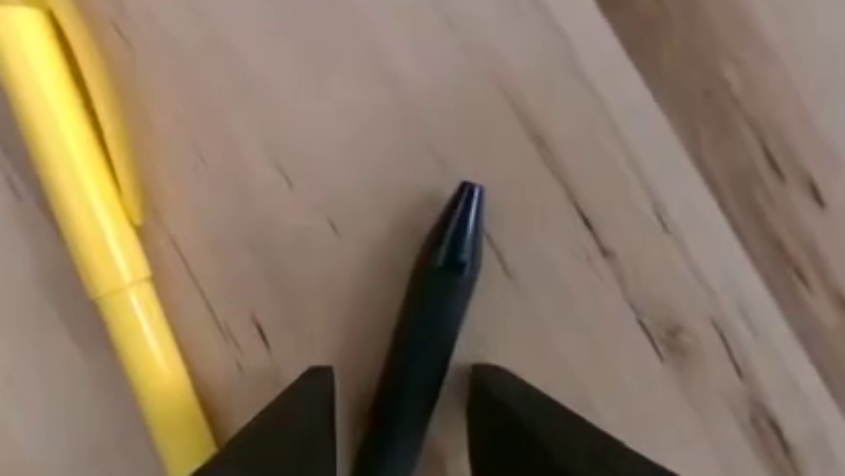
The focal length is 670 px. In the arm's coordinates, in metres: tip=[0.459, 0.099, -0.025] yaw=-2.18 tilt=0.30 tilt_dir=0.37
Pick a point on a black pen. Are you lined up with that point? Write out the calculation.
Black pen: pixel (411, 368)
Going straight down, the gripper lands at: (399, 389)
Offset right in the picture ≈ 0.004 m
Offset up in the picture ≈ 0.013 m
Picture right, in the arm's axes = (cos(yaw), sin(yaw)) = (cos(-2.18), sin(-2.18)) = (-0.572, -0.820)
Picture up, in the arm's axes = (-sin(yaw), cos(yaw)) = (0.820, -0.572)
Move = offset right × picture right + offset up × picture up = 0.004 × (-0.572, -0.820) + 0.013 × (0.820, -0.572) = (0.008, -0.011) m
Goal = tip + move = (0.459, 0.099) + (0.008, -0.011) = (0.467, 0.088) m
Length of the move = √(0.008² + (-0.011)²) = 0.014 m
Lined up (within 0.02 m)? 0.014 < 0.02, so yes
